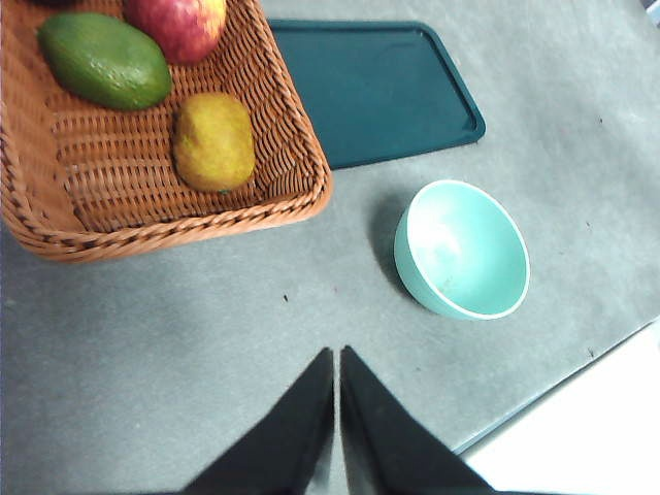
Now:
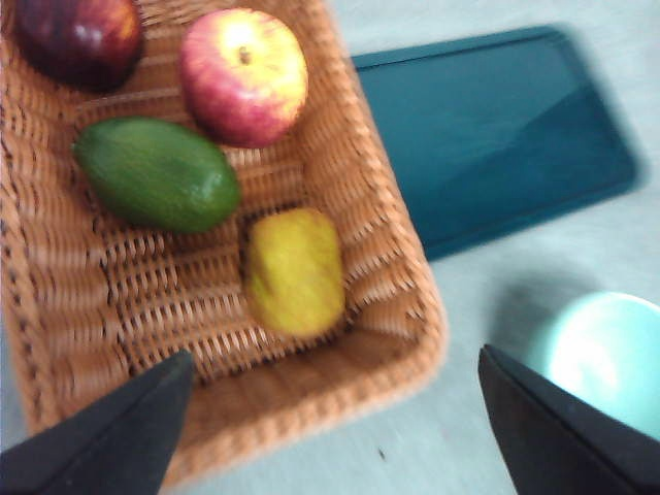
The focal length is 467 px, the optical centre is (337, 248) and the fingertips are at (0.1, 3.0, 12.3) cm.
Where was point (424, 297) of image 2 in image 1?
[315, 158]
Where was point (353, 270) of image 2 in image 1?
[261, 156]
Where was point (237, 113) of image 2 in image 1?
[172, 18]
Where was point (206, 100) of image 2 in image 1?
[149, 6]
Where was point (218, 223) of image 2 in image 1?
[153, 108]
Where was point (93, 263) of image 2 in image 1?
[46, 128]
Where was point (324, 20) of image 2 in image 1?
out of view
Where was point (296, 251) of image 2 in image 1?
[217, 115]
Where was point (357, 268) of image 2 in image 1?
[264, 153]
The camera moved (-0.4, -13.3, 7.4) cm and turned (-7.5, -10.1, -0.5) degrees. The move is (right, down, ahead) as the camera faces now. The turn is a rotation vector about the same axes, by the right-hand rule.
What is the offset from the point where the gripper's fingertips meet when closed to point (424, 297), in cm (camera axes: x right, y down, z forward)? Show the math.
In image 1: (315, 158)
Lens distortion: small
Without the rotation = (315, 158) rotated by (7.5, 10.1, 0.5) degrees = (400, 92)
Shift in y = 92 - 297 = -205 px
Pixels from centre = 92 - 248 = -156 px
Depth = (focal length · move down - pixels from centre · move ahead) / shift = (467 · (-13.3) - (-156) · 7.4) / (-205) = (-6211.1 - (-1154.4)) / (-205) = -5056.7 / (-205) = 24.7 cm
Right of the camera = (x - centre x) · depth / focal length = (424 - 337) · 24.7 / 467 = 4.6 cm
Down from the camera = (y - centre y) · depth / focal length = (297 - 248) · 24.7 / 467 = 2.6 cm
From the fingertips = (right, down, depth) - fingertips = (4.6, 2.6, 24.7) - (0.1, 3.0, 12.3) = (4.5, -0.4, 12.4) cm
If I closed now, would that point be between the fingertips? no
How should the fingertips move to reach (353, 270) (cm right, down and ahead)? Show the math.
In image 1: (261, 156)
Lens distortion: small
Without the rotation = (261, 156) rotated by (7.5, 10.1, 0.5) degrees = (344, 92)
Shift in y = 92 - 270 = -178 px
Pixels from centre = 92 - 248 = -156 px
Depth = (focal length · move down - pixels from centre · move ahead) / shift = (467 · (-13.3) - (-156) · 7.4) / (-178) = (-6211.1 - (-1154.4)) / (-178) = -5056.7 / (-178) = 28.4 cm
Right of the camera = (x - centre x) · depth / focal length = (353 - 337) · 28.4 / 467 = 1.0 cm
Down from the camera = (y - centre y) · depth / focal length = (270 - 248) · 28.4 / 467 = 1.3 cm
From the fingertips = (right, down, depth) - fingertips = (1.0, 1.3, 28.4) - (0.1, 3.0, 12.3) = (0.9, -1.7, 16.1) cm
If I closed now, would that point be between the fingertips? no
